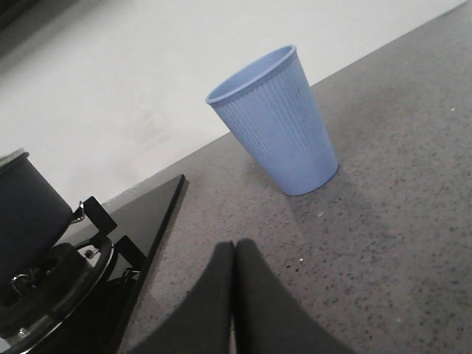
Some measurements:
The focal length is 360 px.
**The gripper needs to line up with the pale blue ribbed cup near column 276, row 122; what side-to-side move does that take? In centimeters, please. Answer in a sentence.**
Laterally, the pale blue ribbed cup near column 276, row 122 lies away from the gripper tips by 2.8 cm right.

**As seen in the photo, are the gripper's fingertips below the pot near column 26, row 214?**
Yes.

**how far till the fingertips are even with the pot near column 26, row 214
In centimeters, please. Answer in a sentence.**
The approach depth from the fingertips to the pot near column 26, row 214 is about 20.3 cm.

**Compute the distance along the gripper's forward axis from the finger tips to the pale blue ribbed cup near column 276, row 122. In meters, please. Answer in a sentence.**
Along where the gripper points, the separation between its tips and the pale blue ribbed cup near column 276, row 122 is 0.164 m.

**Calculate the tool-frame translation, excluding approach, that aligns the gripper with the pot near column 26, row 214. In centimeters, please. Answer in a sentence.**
It's 19.7 cm left and 8.8 cm down in the gripper's frame.

